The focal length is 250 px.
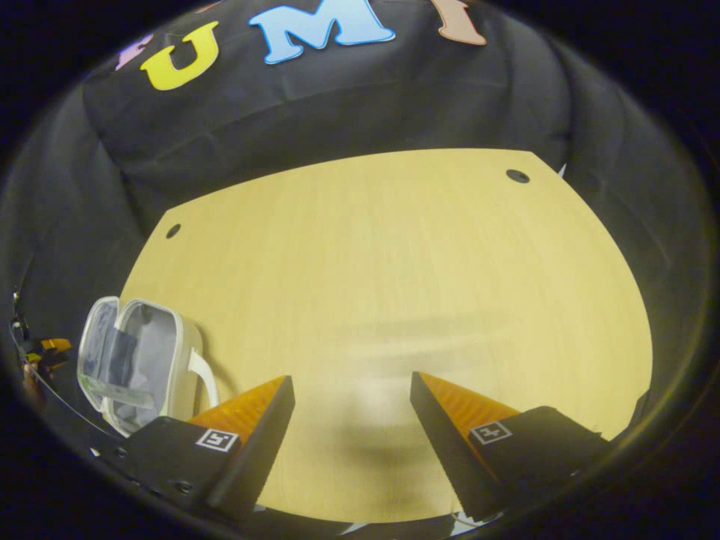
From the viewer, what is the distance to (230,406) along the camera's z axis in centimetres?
9.6

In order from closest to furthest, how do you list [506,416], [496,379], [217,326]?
[506,416] < [496,379] < [217,326]

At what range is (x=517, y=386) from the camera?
0.20m

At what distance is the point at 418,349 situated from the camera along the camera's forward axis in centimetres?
24.9

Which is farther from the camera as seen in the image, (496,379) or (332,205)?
(332,205)

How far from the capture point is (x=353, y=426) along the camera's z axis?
0.21 m

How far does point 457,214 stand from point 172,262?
60.1 cm

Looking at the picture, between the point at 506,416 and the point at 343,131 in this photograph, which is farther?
the point at 343,131

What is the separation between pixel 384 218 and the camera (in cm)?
38.0

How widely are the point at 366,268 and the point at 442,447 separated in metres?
0.27

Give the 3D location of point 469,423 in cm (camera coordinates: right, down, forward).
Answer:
(5.1, 7.7, 7.9)

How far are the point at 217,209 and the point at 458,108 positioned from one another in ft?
2.36

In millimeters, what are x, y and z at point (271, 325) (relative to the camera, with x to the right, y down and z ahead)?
(-117, 85, 299)

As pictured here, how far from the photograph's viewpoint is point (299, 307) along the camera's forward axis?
309 millimetres

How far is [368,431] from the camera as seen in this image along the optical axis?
20.1 centimetres

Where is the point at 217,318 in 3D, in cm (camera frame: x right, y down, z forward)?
(-22.2, 8.5, 32.3)

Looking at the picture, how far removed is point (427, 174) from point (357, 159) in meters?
0.18

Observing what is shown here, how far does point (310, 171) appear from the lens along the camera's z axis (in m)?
0.53

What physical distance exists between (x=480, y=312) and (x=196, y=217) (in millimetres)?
680

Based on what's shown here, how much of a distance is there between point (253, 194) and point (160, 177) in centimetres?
48.9

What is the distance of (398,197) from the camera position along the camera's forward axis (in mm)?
405

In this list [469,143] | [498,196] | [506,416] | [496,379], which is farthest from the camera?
[469,143]

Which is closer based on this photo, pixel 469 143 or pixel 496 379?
pixel 496 379
